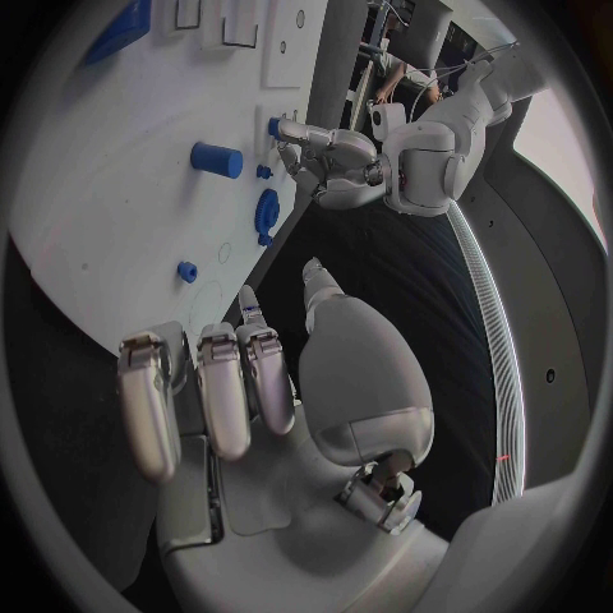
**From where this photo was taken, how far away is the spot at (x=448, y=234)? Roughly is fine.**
Looking through the camera, the spot at (x=448, y=234) is about 162 cm away.

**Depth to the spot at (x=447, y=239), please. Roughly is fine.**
In camera coordinates, the spot at (x=447, y=239) has a depth of 151 cm.

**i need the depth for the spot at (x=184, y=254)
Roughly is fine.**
The distance from the camera to the spot at (x=184, y=254) comes out to 12 cm.

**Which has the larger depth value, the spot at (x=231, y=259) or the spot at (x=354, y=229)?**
From the camera's viewpoint, the farther of the spot at (x=231, y=259) and the spot at (x=354, y=229) is the spot at (x=354, y=229).

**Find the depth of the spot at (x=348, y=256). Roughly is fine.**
Along the camera's viewing axis, the spot at (x=348, y=256) is 91 cm out.

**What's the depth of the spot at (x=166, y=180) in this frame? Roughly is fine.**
Seen from the camera, the spot at (x=166, y=180) lies at a depth of 8 cm.

